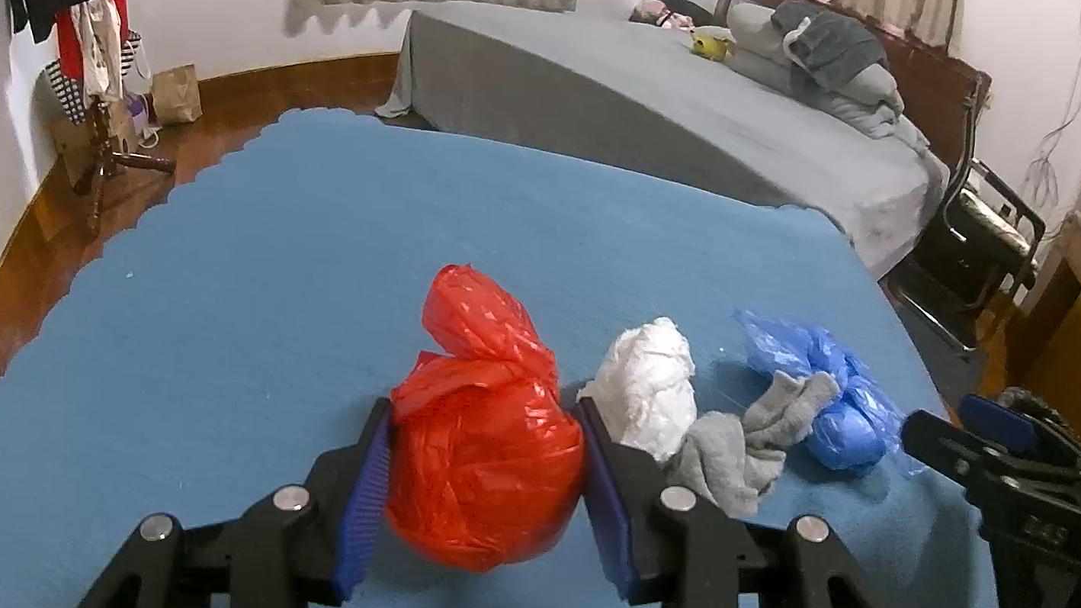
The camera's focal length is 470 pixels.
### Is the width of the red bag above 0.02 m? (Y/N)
Y.

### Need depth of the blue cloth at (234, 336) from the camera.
Approx. 0.208 m.

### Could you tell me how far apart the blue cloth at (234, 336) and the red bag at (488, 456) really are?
Approx. 0.165 m.

